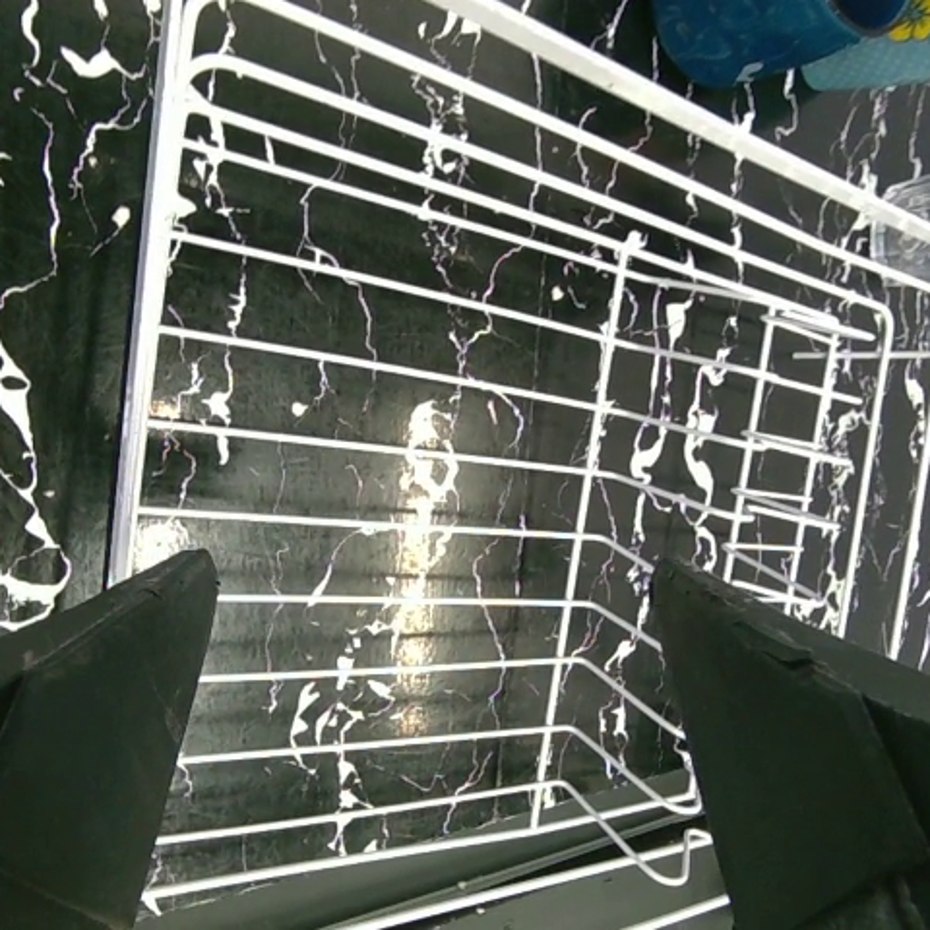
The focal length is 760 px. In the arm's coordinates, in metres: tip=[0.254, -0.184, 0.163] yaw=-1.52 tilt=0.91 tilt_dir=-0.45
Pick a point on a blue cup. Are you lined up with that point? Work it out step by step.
Blue cup: pixel (725, 43)
Where the gripper would land if lowered straight down: (221, 484)
Error right in the image ≈ 0.222 m
Error up in the image ≈ 0.196 m
Image right, in the arm's axes = (cos(yaw), sin(yaw)) = (cos(-1.52), sin(-1.52)) = (0.051, -0.999)
Image up, in the arm's axes = (-sin(yaw), cos(yaw)) = (0.999, 0.051)
Move = error right * image right + error up * image up = 0.222 * (0.051, -0.999) + 0.196 * (0.999, 0.051) = (0.207, -0.212) m
Target = tip + move = (0.254, -0.184) + (0.207, -0.212) = (0.461, -0.396) m
Distance to move = sqrt(0.207^2 + (-0.212)^2) = 0.296 m
Lined up (within 0.02 m)? 0.296 >= 0.02, so no
